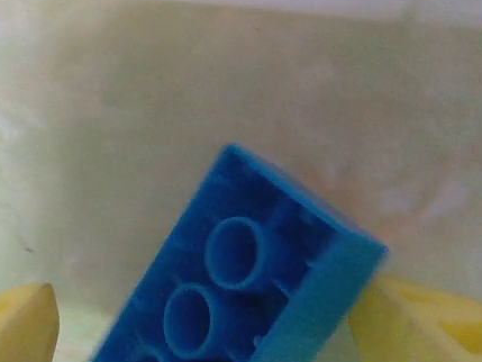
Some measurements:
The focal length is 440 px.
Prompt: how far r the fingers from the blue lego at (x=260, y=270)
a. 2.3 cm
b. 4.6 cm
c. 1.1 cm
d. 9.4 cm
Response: a

